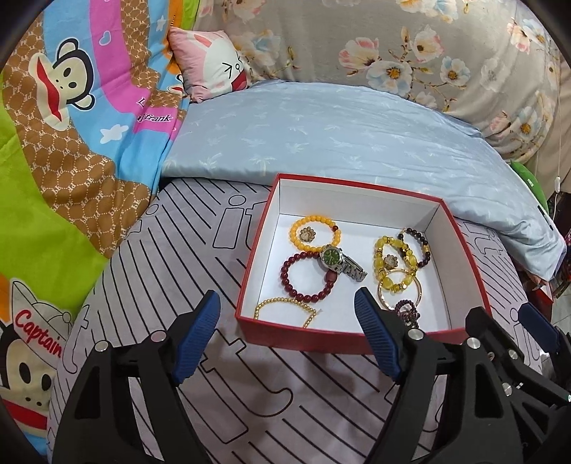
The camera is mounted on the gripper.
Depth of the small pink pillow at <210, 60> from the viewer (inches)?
Close to 23.3 in.
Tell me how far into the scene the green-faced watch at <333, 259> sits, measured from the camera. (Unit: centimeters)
The depth is 23.0 cm.
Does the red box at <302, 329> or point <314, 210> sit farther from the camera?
Point <314, 210>, it's more distant.
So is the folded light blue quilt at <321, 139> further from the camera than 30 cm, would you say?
yes
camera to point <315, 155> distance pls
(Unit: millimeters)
I'd estimate 358 mm.
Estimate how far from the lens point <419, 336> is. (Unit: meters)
Looks like 0.066 m.
